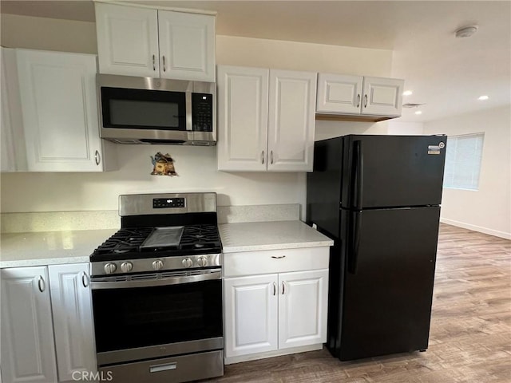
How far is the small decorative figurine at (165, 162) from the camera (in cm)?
209.0
